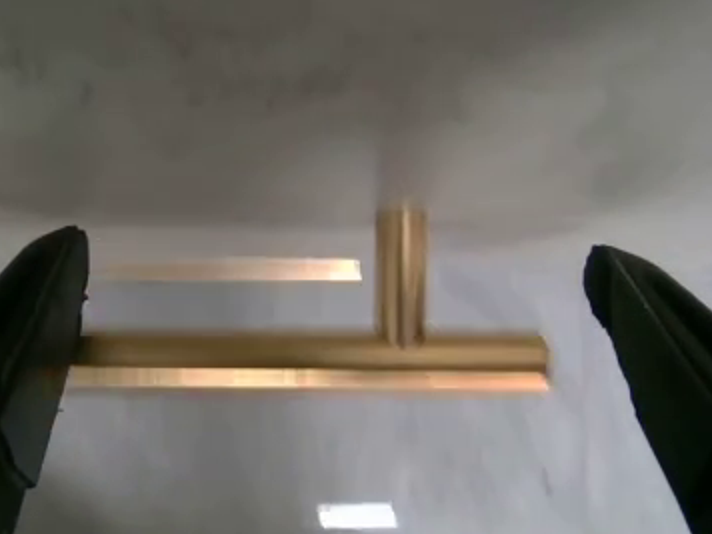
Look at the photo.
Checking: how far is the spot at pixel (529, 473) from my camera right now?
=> Around 58.4 cm.
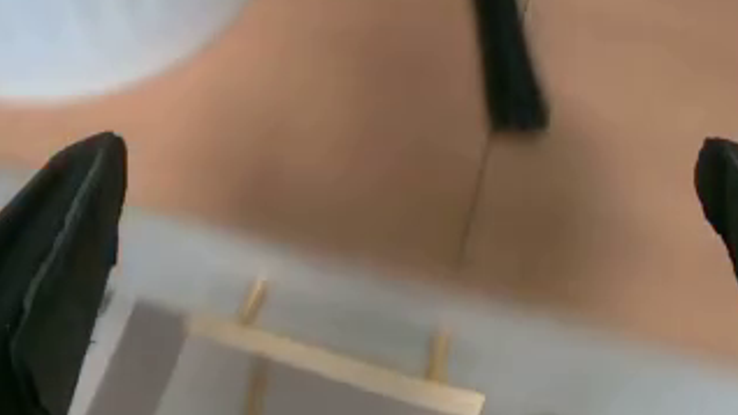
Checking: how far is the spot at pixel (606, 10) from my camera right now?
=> Around 32.5 cm.
